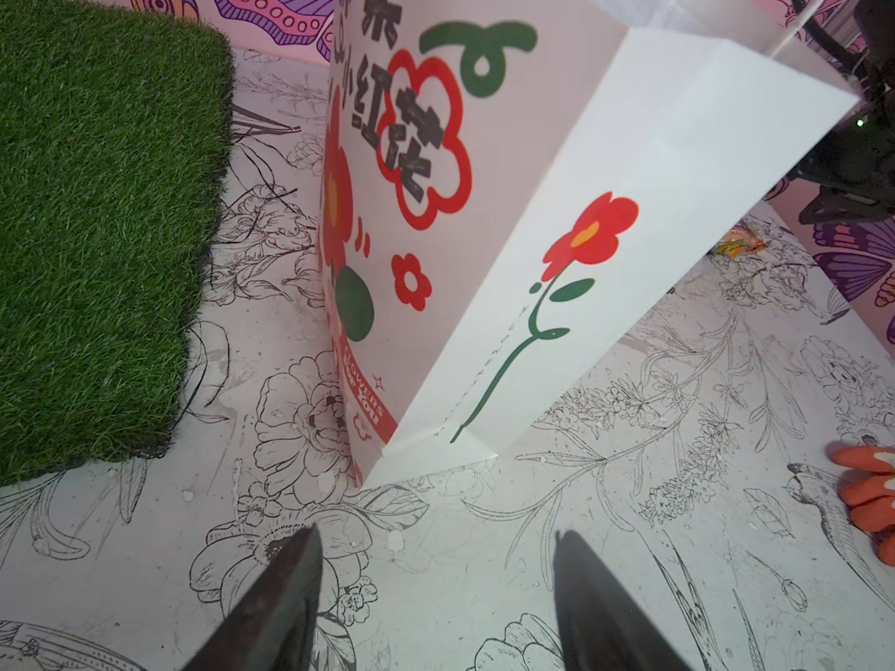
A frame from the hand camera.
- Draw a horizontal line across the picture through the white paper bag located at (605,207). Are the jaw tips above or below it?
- below
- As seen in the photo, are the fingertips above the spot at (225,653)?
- yes
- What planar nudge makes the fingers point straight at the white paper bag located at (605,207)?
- right by 5.1 cm, up by 5.8 cm
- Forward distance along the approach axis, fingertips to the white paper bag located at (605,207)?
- approx. 6.6 cm
